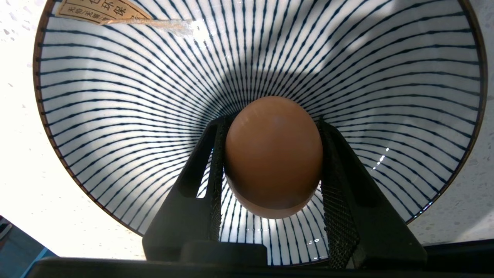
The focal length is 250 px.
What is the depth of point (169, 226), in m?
0.076
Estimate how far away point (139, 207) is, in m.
0.151
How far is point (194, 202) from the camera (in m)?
0.084
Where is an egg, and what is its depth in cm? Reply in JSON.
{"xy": [273, 154], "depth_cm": 9.8}
